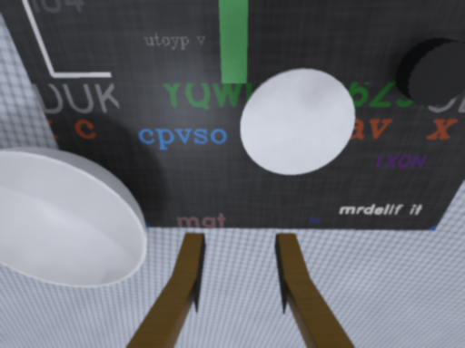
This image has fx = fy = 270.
Does aligning the hand with the surface at 189,168 involve moving right? Yes or no? -> No
Is the bowl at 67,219 sitting left or right of the fingertips? -> Left
Please find the distance between the coaster located at 297,121 and the gripper's fingertips. Give it in inches. A rough figure will do. -> 5 inches
Is the cap located at 432,72 to your left, gripper-wise? Yes or no? -> No
how far left or right do the fingers have to go to be in line with the surface at 104,107
Give it in inches. A rough figure will do. -> Left by 4 inches
Could you tell me how far to the left or right the surface at 54,325 is from the fingers (inches)? A rough figure will do. -> Left by 11 inches
